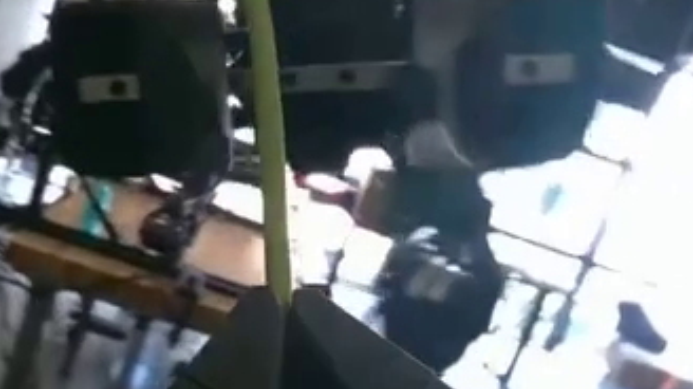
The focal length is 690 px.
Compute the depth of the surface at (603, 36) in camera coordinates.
23.8 cm.
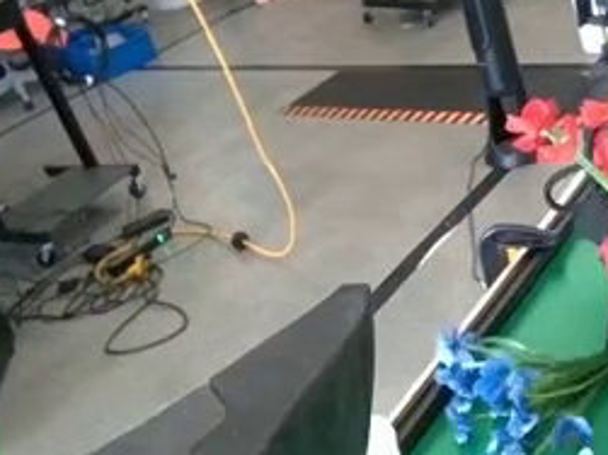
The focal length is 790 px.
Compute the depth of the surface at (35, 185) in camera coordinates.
397.2 cm.
